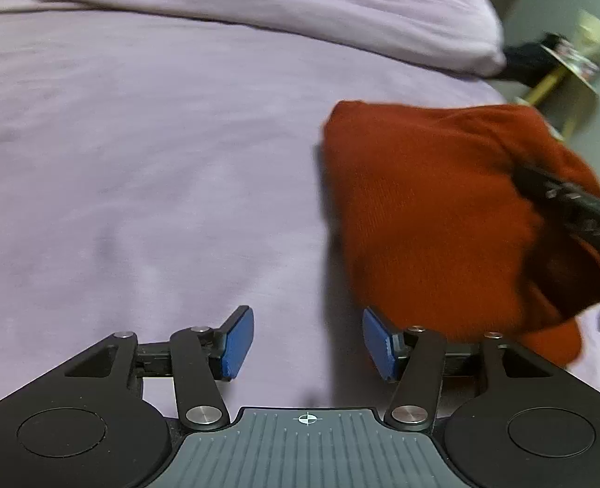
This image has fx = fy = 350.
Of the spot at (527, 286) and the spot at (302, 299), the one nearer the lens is the spot at (527, 286).
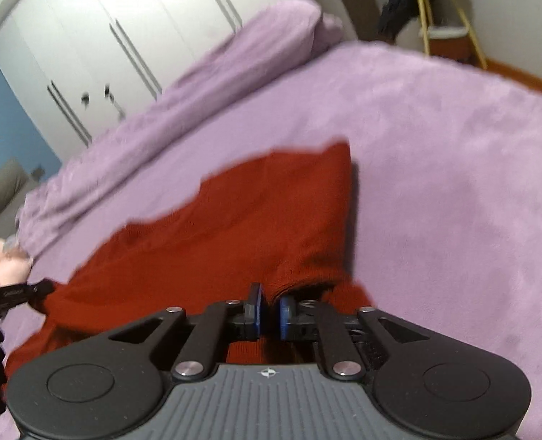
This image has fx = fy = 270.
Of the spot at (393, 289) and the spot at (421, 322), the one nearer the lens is the spot at (421, 322).
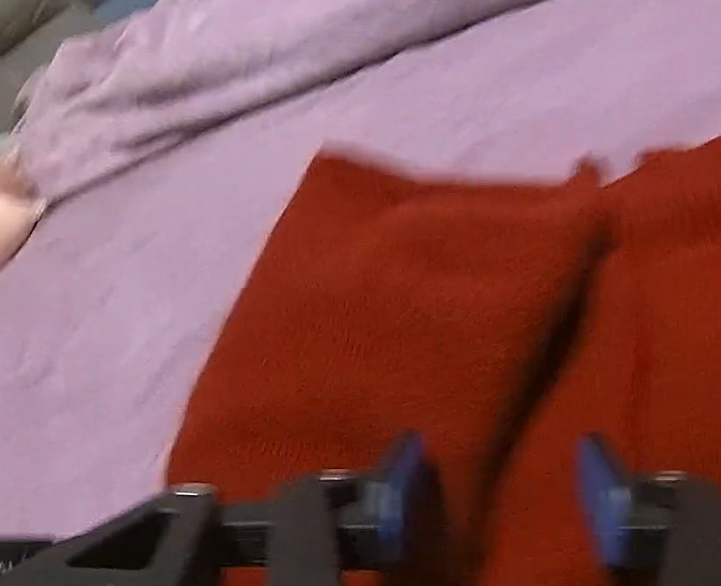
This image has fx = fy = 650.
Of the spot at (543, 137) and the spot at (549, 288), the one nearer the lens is the spot at (549, 288).
